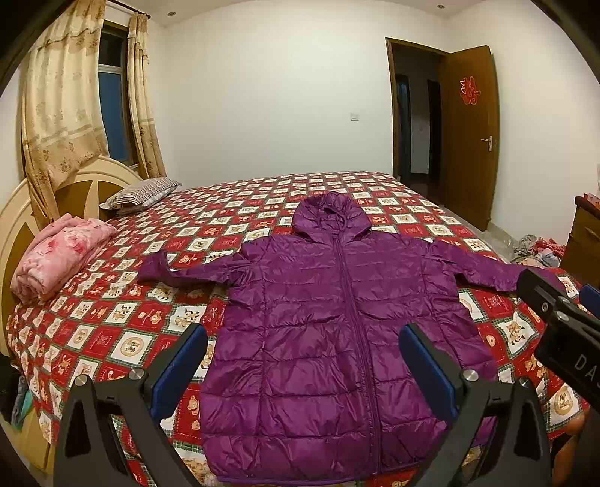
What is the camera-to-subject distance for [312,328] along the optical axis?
1.150 ft

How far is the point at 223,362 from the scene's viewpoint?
1.004 ft

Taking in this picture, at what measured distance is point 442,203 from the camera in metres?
2.656

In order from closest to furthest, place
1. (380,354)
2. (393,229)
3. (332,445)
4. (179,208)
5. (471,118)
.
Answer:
(332,445), (380,354), (393,229), (179,208), (471,118)

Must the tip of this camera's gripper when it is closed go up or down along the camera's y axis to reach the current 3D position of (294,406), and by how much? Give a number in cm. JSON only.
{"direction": "down", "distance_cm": 15.2}

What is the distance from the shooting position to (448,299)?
36.8 centimetres

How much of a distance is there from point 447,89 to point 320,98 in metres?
1.622

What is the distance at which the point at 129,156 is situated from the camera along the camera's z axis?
148.5 centimetres

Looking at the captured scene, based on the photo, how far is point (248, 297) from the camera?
0.418 meters

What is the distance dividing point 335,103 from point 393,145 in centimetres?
79.0

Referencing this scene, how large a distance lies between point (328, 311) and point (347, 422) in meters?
0.189

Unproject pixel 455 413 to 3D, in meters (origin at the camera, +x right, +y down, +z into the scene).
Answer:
(0.051, 0.052, 0.051)

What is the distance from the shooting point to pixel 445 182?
2.492 m

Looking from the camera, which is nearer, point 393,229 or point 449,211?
point 393,229

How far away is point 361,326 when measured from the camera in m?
0.347

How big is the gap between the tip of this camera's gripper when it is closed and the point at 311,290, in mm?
304

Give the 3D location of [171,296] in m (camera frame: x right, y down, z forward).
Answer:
(-0.304, 0.088, 0.471)

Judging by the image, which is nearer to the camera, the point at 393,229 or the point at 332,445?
the point at 332,445

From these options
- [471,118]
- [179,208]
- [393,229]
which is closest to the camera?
[393,229]

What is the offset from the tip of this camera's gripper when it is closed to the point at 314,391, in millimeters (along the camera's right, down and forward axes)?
(15, 139, 134)

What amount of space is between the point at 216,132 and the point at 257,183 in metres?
1.212

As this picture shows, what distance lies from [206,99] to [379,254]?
7.957 feet

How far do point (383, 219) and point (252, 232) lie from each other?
1.423ft

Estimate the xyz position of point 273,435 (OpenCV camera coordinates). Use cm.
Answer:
(-3.5, 21.2, 21.5)

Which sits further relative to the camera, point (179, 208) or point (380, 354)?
point (179, 208)

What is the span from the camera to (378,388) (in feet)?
0.809

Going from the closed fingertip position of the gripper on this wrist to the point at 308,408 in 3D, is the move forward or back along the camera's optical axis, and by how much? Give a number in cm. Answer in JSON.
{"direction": "forward", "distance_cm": 11.5}
